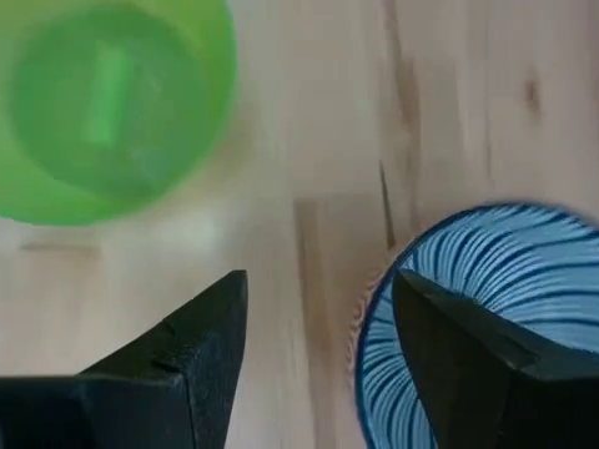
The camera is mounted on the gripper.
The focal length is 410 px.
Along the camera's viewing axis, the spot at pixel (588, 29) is 20.8 cm out.
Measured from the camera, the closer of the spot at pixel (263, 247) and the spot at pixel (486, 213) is the spot at pixel (486, 213).
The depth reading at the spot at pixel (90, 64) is 17.4 cm.
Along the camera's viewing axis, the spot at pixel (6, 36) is 16.7 cm out.
